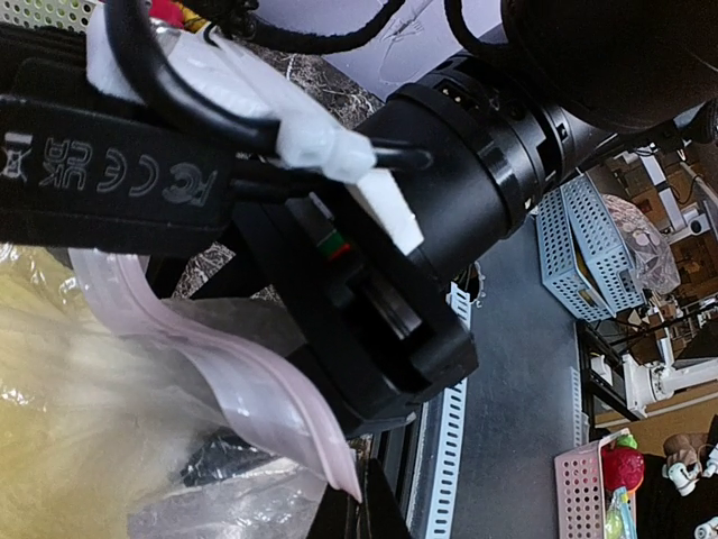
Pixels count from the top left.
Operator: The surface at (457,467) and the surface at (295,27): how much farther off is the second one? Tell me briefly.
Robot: 6.7 inches, approximately.
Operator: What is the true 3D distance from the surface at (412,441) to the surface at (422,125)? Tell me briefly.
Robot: About 13.2 inches.
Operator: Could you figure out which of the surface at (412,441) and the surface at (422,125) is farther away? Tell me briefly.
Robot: Probably the surface at (412,441).
